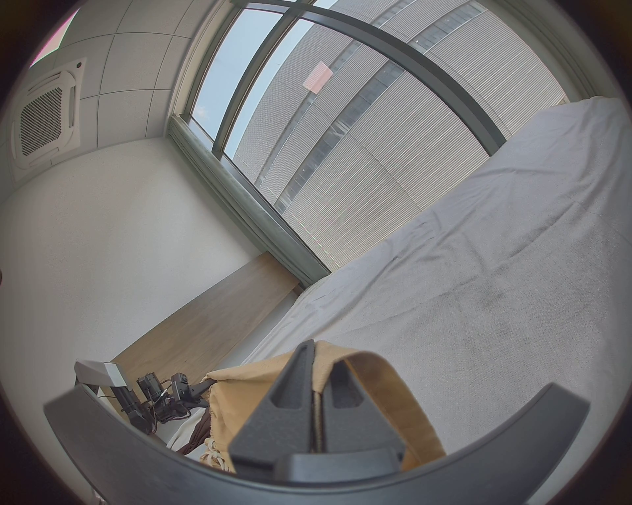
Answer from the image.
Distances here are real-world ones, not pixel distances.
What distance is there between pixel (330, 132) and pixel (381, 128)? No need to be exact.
12 in.
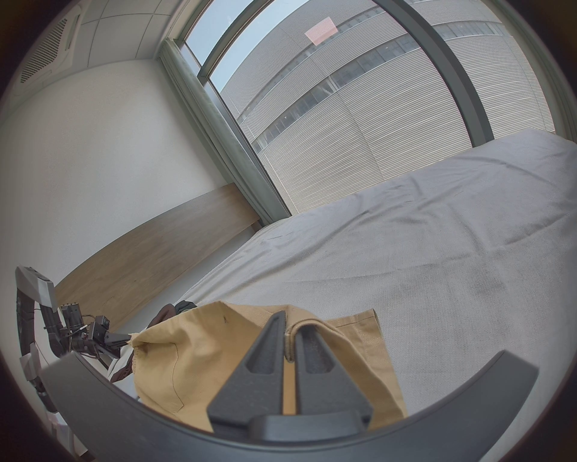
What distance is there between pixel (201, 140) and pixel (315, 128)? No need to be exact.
40 in.
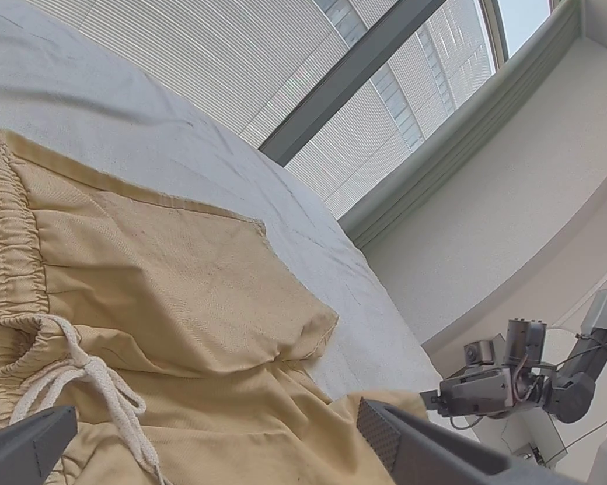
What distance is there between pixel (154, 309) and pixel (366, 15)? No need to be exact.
63 in.
